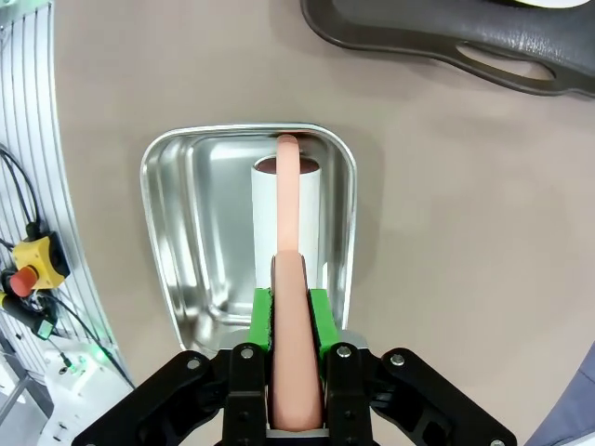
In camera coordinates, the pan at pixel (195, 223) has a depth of 10.0 in.
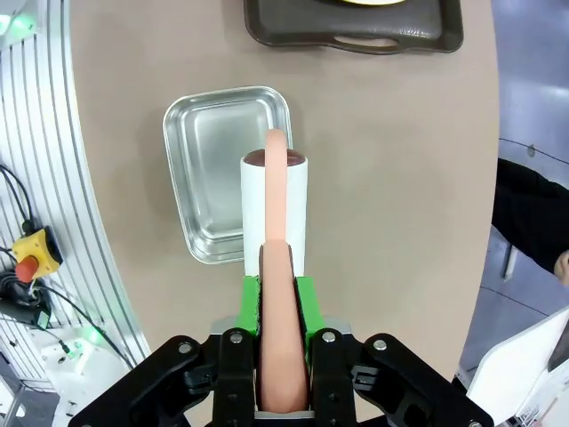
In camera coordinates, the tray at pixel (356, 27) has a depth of 13.3 in.
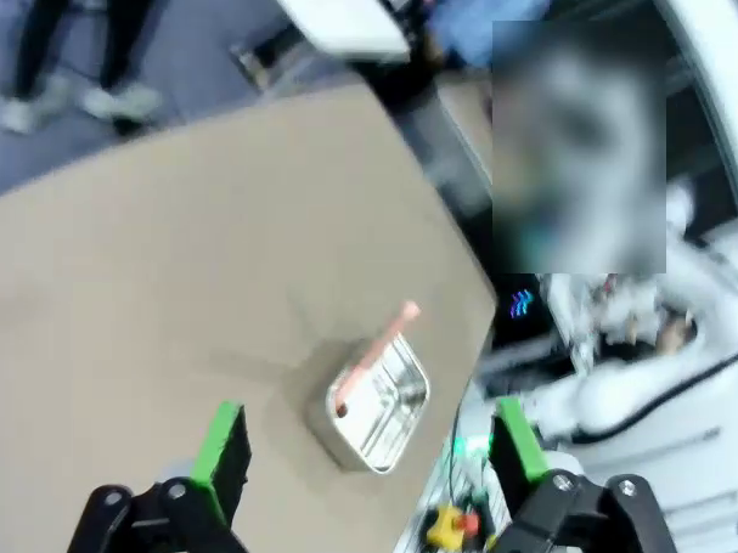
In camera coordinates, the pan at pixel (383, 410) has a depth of 23.5 in.
